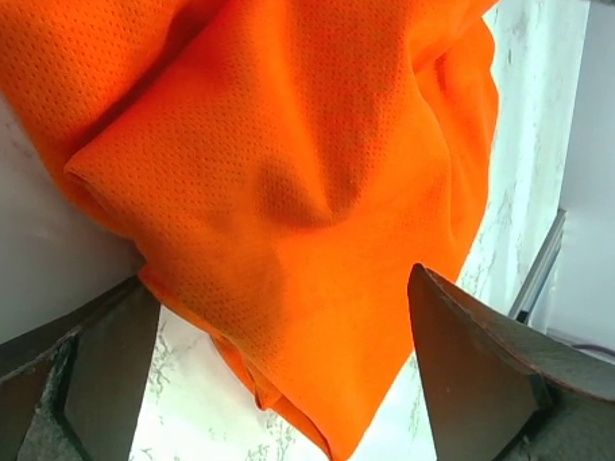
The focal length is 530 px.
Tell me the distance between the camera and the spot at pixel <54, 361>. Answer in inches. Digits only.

3.3

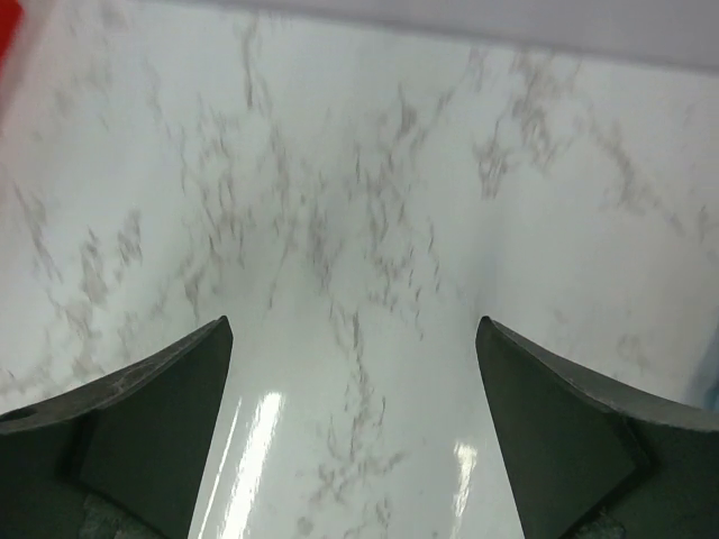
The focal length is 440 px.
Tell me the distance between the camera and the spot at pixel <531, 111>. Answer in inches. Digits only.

14.2

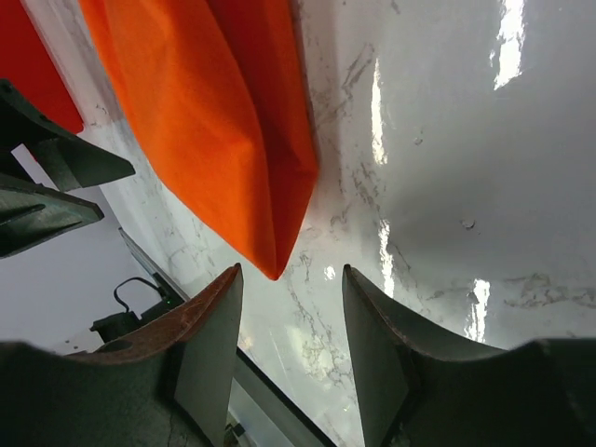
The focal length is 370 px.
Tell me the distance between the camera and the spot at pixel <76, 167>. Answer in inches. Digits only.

12.4

